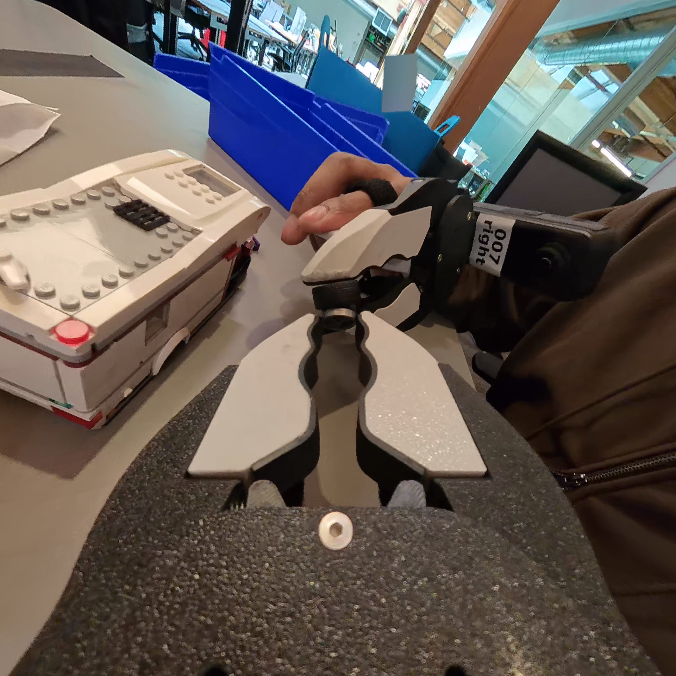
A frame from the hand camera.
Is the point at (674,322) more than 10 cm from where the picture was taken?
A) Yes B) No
A)
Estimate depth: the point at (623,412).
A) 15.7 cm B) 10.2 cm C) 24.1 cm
C)
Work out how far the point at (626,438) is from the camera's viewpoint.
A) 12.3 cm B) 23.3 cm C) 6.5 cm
B)
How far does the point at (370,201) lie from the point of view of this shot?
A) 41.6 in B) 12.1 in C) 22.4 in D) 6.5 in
D)
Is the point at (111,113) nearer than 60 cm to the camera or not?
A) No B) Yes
B)
